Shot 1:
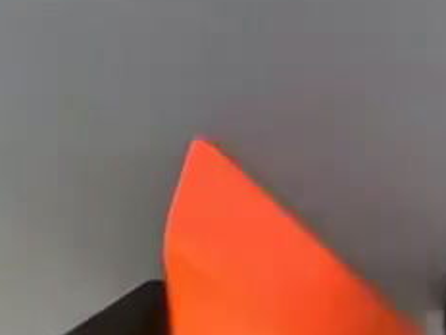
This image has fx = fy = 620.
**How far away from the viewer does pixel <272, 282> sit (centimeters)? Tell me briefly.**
9.7 cm.

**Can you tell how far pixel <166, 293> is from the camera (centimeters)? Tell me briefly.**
About 10.0 cm from the camera.

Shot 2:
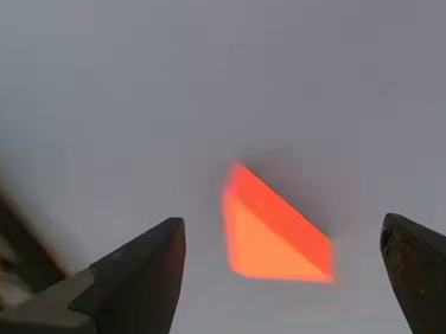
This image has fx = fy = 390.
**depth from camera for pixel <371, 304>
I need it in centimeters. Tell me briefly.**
About 20.8 cm.

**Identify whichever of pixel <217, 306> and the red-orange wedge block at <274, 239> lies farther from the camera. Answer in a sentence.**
Pixel <217, 306> is the more distant one.

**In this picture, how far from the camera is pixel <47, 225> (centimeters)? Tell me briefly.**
About 21.7 cm from the camera.

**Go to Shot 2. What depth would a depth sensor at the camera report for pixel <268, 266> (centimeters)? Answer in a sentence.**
The camera is 15.9 cm from pixel <268, 266>.

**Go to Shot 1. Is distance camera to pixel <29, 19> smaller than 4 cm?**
no

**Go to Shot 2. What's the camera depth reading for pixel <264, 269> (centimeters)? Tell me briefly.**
Roughly 16.0 cm.

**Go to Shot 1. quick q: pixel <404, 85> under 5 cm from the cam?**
no

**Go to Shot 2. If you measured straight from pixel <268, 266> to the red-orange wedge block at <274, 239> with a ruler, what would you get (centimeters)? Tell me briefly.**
~1.2 cm

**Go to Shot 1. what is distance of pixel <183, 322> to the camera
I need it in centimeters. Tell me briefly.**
About 9.5 cm from the camera.

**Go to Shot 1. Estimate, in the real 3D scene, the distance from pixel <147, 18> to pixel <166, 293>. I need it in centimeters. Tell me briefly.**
approx 4.3 cm

